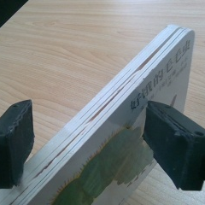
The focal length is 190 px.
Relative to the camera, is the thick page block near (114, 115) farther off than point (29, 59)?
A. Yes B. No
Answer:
B
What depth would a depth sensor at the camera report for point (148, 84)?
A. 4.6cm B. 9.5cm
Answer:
B
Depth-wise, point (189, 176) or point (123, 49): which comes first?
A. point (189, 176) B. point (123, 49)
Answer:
A
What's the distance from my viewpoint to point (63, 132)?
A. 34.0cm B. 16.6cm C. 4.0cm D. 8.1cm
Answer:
D
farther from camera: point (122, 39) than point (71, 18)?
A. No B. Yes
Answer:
A
